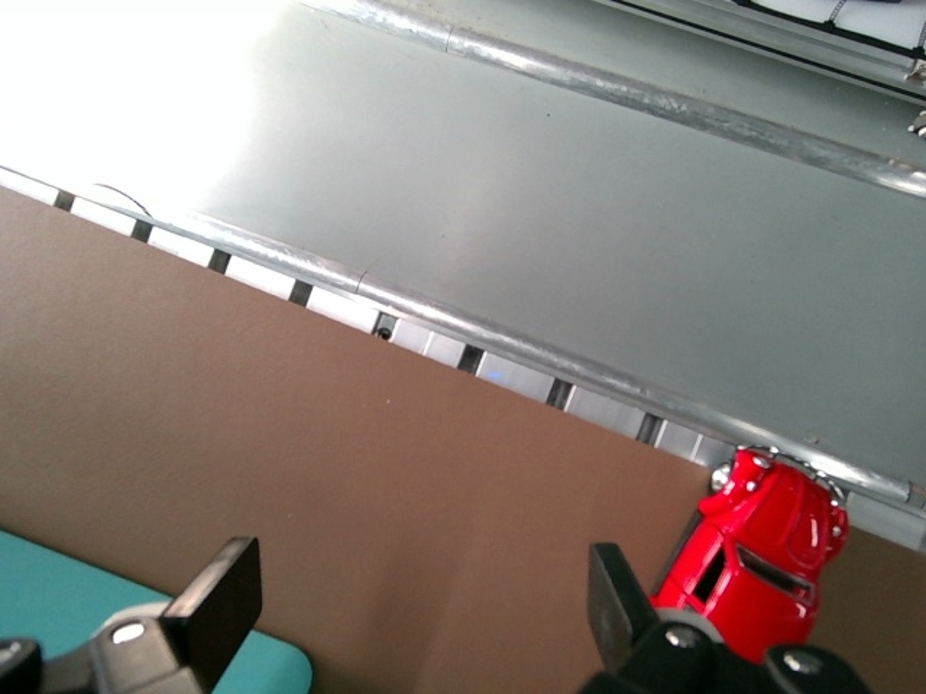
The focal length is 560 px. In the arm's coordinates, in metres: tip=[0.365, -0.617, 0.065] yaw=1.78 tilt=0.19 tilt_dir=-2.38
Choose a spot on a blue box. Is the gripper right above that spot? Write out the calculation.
Blue box: at (52, 596)
Spot straight below the gripper: (456, 500)
Offset right in the picture ≈ -0.150 m
Offset up in the picture ≈ -0.029 m
Picture right, in the arm's axes = (cos(yaw), sin(yaw)) = (cos(1.78), sin(1.78)) = (-0.208, 0.978)
Picture up, in the arm's axes = (-sin(yaw), cos(yaw)) = (-0.978, -0.208)
Move = offset right · picture right + offset up · picture up = -0.150 · (-0.208, 0.978) + (-0.029) · (-0.978, -0.208) = (0.060, -0.141) m
Target = tip + move = (0.365, -0.617) + (0.060, -0.141) = (0.425, -0.758) m
Distance to move = √(0.060² + (-0.141)²) = 0.153 m
Lined up (within 0.02 m)? 0.153 ≥ 0.02, so no
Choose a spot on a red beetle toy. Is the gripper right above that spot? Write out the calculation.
Red beetle toy: at (758, 550)
Spot straight below the gripper: (456, 500)
Offset right in the picture ≈ 0.111 m
Offset up in the picture ≈ -0.011 m
Picture right, in the arm's axes = (cos(yaw), sin(yaw)) = (cos(1.78), sin(1.78)) = (-0.208, 0.978)
Picture up, in the arm's axes = (-sin(yaw), cos(yaw)) = (-0.978, -0.208)
Move = offset right · picture right + offset up · picture up = 0.111 · (-0.208, 0.978) + (-0.011) · (-0.978, -0.208) = (-0.012, 0.111) m
Target = tip + move = (0.365, -0.617) + (-0.012, 0.111) = (0.353, -0.506) m
Distance to move = √((-0.012)² + 0.111²) = 0.112 m
Lined up (within 0.02 m)? 0.112 ≥ 0.02, so no
